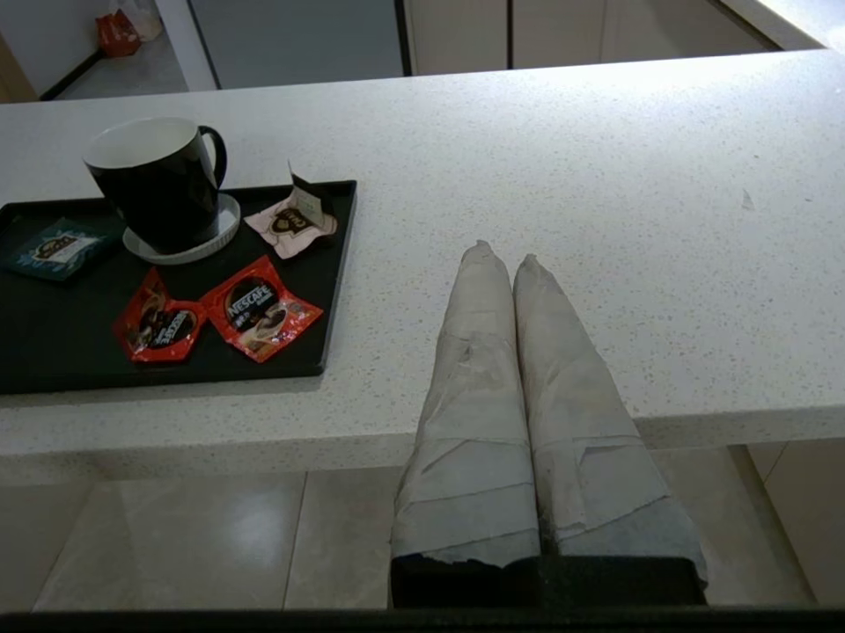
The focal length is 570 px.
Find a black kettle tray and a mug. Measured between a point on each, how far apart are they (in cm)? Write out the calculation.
Black kettle tray: at (3, 332), depth ≈ 41.5 cm
Mug: at (156, 174), depth ≈ 43.2 cm
Offset across the image ≈ 16.0 cm
Depth offset = 43.2 - 41.5 = 1.7 cm
Distance = √(offset across the image² + depth offset²) = √(16.0² + 1.7²) = 16.1 cm
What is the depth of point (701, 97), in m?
0.644
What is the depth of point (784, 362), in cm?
36.9
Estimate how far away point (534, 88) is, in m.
0.680
